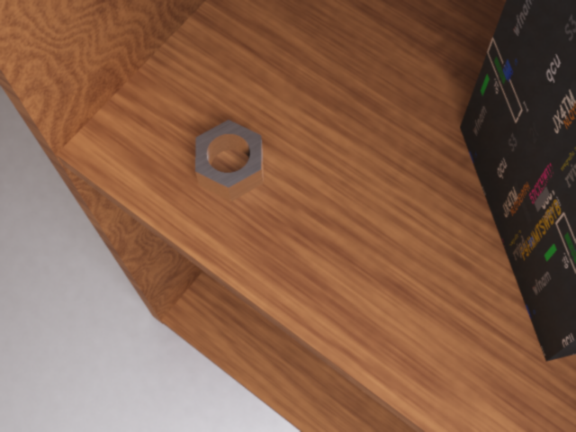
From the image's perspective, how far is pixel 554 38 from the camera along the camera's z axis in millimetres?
227

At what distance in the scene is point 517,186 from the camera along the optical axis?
11.11 inches

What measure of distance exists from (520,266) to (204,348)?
31.2 centimetres

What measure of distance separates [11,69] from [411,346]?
17.3 centimetres

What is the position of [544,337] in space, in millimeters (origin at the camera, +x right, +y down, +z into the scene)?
(92, 44, 291)

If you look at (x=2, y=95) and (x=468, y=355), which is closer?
(x=468, y=355)

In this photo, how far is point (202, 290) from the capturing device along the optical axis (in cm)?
58.1

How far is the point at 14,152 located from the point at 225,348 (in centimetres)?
23.4

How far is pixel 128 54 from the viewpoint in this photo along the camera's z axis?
33.3 cm

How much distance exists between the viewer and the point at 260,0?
0.359 meters

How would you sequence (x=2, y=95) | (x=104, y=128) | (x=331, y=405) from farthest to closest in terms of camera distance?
(x=2, y=95) → (x=331, y=405) → (x=104, y=128)

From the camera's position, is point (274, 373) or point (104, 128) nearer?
point (104, 128)

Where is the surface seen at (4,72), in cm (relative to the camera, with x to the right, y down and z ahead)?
(-9.6, -4.9, 27.5)

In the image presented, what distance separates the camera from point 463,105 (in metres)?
0.337

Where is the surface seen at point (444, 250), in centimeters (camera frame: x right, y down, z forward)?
(6.0, 1.3, 31.3)

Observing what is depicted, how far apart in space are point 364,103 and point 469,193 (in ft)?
0.190

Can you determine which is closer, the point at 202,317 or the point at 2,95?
the point at 202,317

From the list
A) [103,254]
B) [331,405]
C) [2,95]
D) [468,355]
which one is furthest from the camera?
[2,95]

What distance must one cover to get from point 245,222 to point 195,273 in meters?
0.264

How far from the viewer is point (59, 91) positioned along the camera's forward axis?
30.8 cm

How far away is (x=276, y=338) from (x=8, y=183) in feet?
0.801

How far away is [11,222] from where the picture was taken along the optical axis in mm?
615

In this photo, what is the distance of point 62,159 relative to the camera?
1.089 feet
